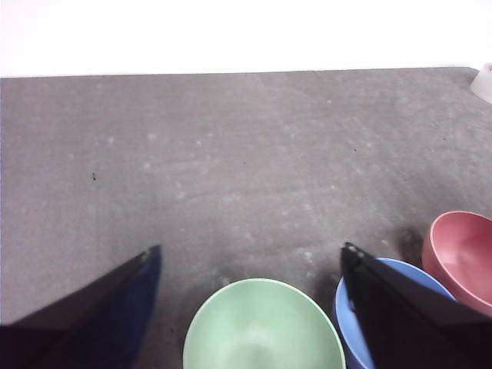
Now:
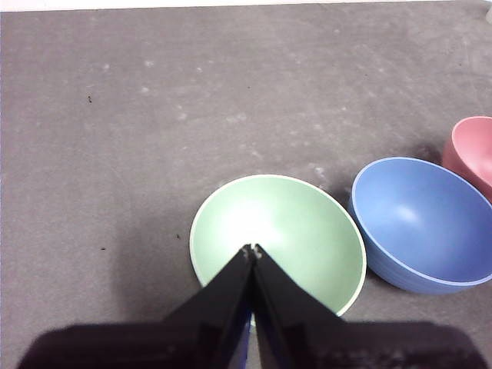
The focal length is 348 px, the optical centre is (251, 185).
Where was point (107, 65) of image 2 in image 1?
[111, 138]
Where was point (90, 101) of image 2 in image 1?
[94, 178]
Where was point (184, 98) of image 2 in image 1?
[183, 174]
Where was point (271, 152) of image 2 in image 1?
[263, 235]
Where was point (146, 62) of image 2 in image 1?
[149, 135]
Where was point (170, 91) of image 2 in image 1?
[170, 168]
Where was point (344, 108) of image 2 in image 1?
[332, 187]
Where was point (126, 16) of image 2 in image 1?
[132, 84]
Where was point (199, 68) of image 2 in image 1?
[199, 142]
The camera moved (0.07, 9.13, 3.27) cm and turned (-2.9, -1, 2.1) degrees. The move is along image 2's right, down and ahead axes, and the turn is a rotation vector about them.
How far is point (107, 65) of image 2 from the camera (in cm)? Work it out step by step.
Match in image 1: (111, 138)
Lens distortion: small
Corrected for the turn = (111, 138) rotated by (2.9, 1, -2.1) degrees = (115, 125)
Disparity in y = 125 - 65 = 60 px
Pixels from centre = 125 - 185 = -60 px
Depth = (focal length * move down - pixels from centre * move ahead) / disparity = (348 * 9.13 - (-60) * 3.27) / 60 = (3177.24 - (-196.2)) / 60 = 3373.44 / 60 = 56.2 cm
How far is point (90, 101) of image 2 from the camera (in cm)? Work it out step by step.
Match in image 1: (94, 178)
Lens distortion: small
Corrected for the turn = (94, 178) rotated by (2.9, 1, -2.1) degrees = (100, 166)
Disparity in y = 166 - 101 = 65 px
Pixels from centre = 166 - 185 = -19 px
Depth = (focal length * move down - pixels from centre * move ahead) / disparity = (348 * 9.13 - (-19) * 3.27) / 65 = (3177.24 - (-62.13)) / 65 = 3239.37 / 65 = 49.8 cm
